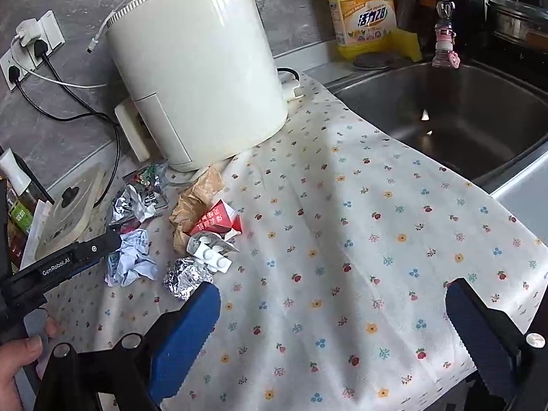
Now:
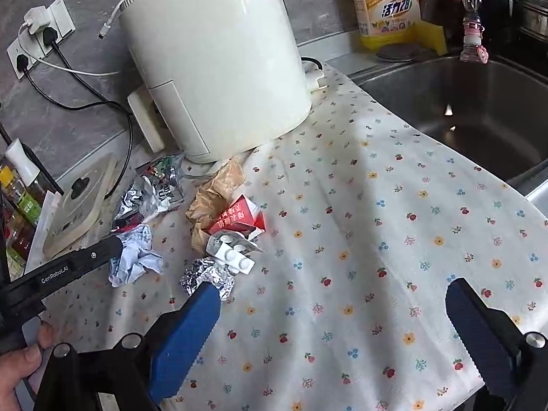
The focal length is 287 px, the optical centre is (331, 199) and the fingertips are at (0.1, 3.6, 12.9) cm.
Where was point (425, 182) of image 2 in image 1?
[391, 183]
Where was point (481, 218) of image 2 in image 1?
[444, 216]
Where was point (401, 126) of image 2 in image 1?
[371, 132]
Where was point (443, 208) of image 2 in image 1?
[407, 207]
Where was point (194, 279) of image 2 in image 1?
[176, 277]
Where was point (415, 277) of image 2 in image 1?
[378, 272]
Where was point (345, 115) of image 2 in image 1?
[318, 123]
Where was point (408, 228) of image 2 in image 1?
[373, 227]
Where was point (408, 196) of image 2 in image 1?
[374, 197]
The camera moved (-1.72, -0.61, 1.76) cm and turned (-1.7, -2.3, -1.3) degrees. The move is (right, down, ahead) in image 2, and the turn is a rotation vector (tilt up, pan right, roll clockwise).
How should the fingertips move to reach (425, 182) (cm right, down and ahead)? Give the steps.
In image 1: (391, 183)
Lens distortion: too large to triangulate
Estimated depth ≈ 25.4 cm
Right of the camera ≈ 8.7 cm
Down from the camera ≈ -1.6 cm
From the fingertips = (right, down, depth) - fingertips = (8.7, -1.6, 25.4) - (0.1, 3.6, 12.9) = (8.6, -5.2, 12.5) cm
Between the fingers? no
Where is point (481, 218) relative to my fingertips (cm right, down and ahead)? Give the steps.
In image 1: (444, 216)
Lens distortion: too large to triangulate
Estimated depth ≈ 21.6 cm
Right of the camera ≈ 12.5 cm
Down from the camera ≈ 1.6 cm
From the fingertips = (right, down, depth) - fingertips = (12.5, 1.6, 21.6) - (0.1, 3.6, 12.9) = (12.4, -2.0, 8.7) cm
Between the fingers? no
